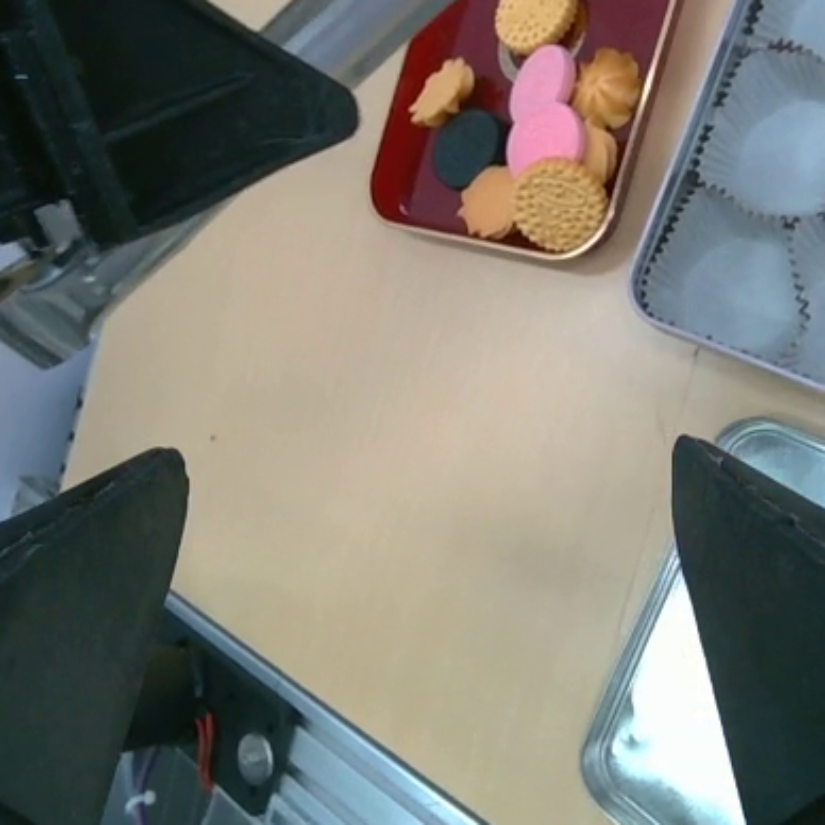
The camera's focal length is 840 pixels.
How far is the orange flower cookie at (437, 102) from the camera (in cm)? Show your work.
Actual size ≈ 4.1 cm
Edge pixels: (423, 124), (464, 62)
Apparent size = sqrt((464 - 423)^2 + (124 - 62)^2) = 74 px
Depth = focal length * actual size / apparent size = 840 * 4.1 / 74 = 46.5 cm
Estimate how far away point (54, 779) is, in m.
0.10
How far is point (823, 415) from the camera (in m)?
0.34
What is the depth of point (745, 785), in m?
0.11
